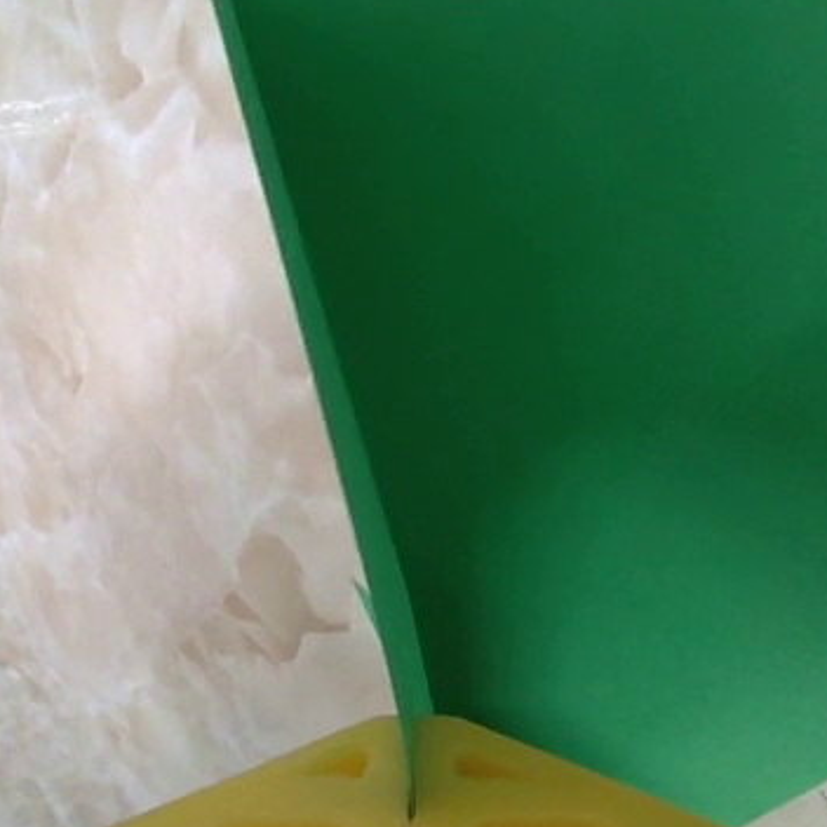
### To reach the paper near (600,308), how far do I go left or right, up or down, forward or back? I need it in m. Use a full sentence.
In gripper coordinates, the offset from the fingertips to the paper near (600,308) is 0.021 metres right, 0.036 metres up and 0.034 metres forward.

